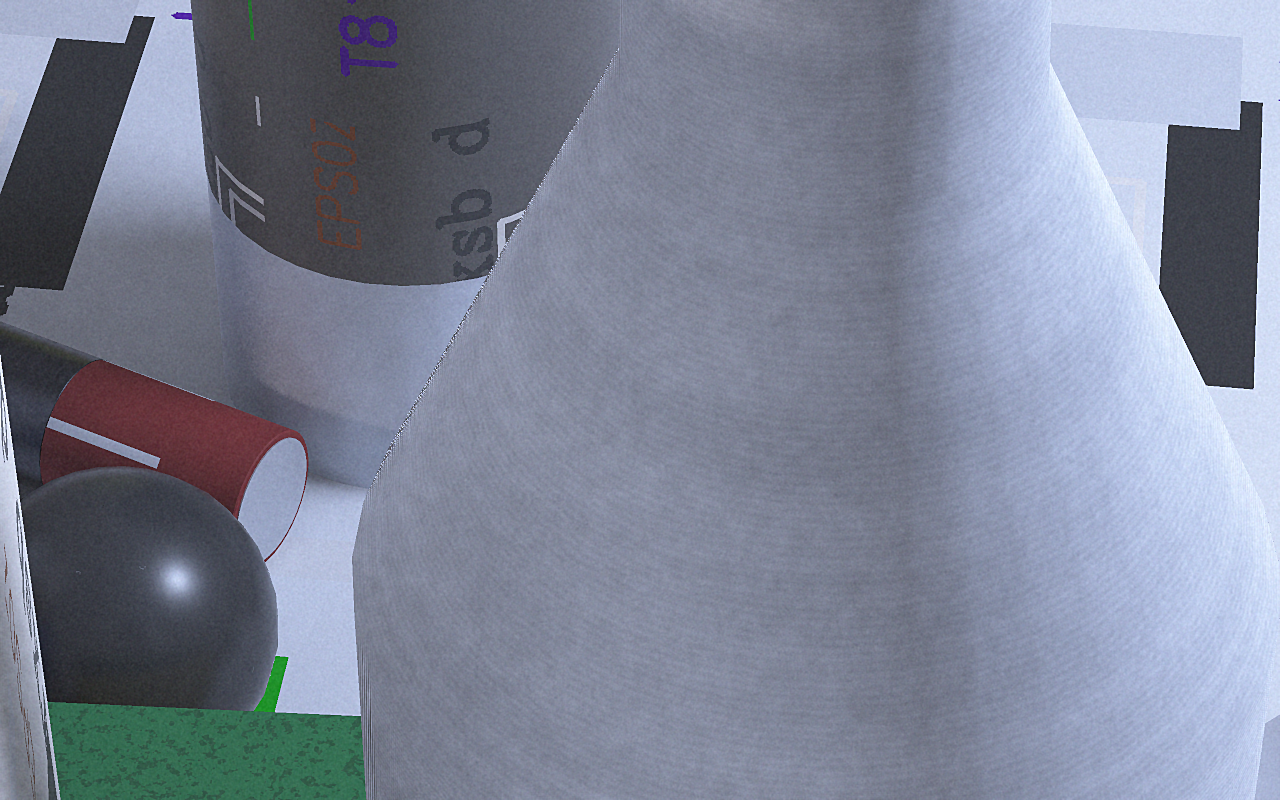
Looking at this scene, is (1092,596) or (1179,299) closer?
(1092,596)

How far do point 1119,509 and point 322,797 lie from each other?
22.2cm

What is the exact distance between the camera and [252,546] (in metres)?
0.58

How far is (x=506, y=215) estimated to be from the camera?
0.60 metres

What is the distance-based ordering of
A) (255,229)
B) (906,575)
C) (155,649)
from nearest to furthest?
(906,575) < (155,649) < (255,229)

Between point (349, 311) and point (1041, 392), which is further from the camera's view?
point (349, 311)

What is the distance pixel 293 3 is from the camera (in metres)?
0.57

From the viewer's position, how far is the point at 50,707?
54.4cm

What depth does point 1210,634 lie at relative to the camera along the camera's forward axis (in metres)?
0.34

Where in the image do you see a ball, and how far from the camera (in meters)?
(147, 593), 0.561 meters

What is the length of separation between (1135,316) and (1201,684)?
0.03 metres

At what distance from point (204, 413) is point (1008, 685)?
301mm

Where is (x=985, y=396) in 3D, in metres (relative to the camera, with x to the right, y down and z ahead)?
(0.025, 0.000, 0.318)

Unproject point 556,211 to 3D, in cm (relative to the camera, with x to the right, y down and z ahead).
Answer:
(-0.6, -1.4, 32.8)

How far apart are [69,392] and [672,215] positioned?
0.31 metres

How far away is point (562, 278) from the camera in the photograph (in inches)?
12.81

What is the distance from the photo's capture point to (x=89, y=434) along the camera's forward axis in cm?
61.3

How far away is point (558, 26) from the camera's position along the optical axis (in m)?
0.58
